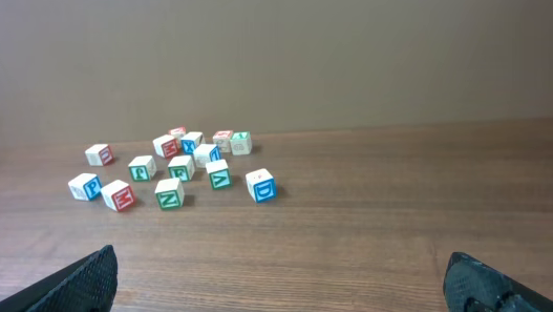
From the look of it, pixel (x=454, y=50) is 54.1 centimeters from the camera.
Comparing pixel (x=374, y=92) with pixel (x=535, y=192), the nearer to the camera is pixel (x=535, y=192).
From the camera's viewpoint, the farther of pixel (x=446, y=73) and pixel (x=226, y=94) is pixel (x=226, y=94).
The z-distance from the camera to pixel (x=462, y=24) is 52.1 centimeters.
From where the picture was taken, pixel (x=532, y=216) is about 36.2 centimeters away.
distance from pixel (x=462, y=24) to pixel (x=446, y=73) is roughly 7.8 centimeters
